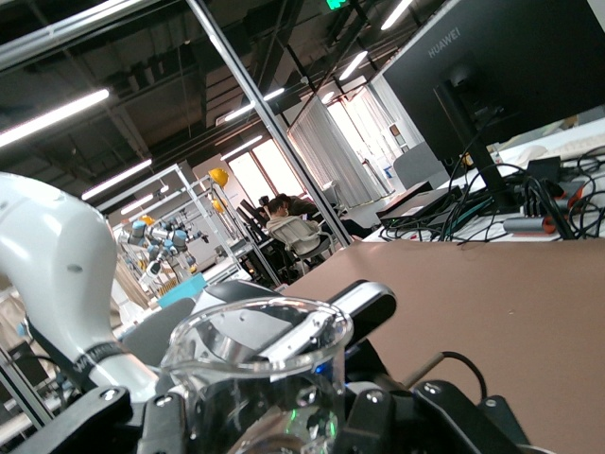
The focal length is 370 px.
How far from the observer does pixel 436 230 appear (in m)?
0.946

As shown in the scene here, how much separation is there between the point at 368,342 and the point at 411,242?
78.5cm

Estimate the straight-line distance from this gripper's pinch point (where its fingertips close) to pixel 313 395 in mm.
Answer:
58

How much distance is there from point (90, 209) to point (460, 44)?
0.802 metres

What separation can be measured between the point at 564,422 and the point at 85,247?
1.554 feet

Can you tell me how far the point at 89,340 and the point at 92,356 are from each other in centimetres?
1.7

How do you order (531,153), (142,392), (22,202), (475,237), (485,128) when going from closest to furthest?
(142,392)
(22,202)
(475,237)
(485,128)
(531,153)

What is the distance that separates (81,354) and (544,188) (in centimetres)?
70.1

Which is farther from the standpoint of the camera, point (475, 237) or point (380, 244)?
point (380, 244)

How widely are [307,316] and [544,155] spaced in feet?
3.806

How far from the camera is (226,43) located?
1.312m

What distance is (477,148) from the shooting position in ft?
2.739

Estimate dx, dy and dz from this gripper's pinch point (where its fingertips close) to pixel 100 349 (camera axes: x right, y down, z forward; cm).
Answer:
(-18.4, 5.6, 18.2)

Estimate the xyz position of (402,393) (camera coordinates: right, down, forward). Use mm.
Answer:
(40, 69, 151)

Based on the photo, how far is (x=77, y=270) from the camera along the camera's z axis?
1.183 ft

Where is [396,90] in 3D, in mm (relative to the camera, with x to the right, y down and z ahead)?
(268, -402, 1061)

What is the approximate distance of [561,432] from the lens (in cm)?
30.3

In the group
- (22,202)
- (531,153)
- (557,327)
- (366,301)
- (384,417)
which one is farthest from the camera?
(531,153)

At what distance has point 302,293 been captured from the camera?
1.150m

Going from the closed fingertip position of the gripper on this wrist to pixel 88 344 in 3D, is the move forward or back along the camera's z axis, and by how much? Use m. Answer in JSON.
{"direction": "forward", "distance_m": 0.182}

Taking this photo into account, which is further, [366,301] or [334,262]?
[334,262]

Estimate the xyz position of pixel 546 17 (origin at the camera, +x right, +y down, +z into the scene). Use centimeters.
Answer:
(43.0, -37.5, 64.4)

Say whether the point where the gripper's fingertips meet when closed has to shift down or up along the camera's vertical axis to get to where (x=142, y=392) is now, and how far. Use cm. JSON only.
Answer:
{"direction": "down", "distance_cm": 8.6}

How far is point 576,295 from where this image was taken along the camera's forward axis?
44.2 cm

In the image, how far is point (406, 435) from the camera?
0.096 metres

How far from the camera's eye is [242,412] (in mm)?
104
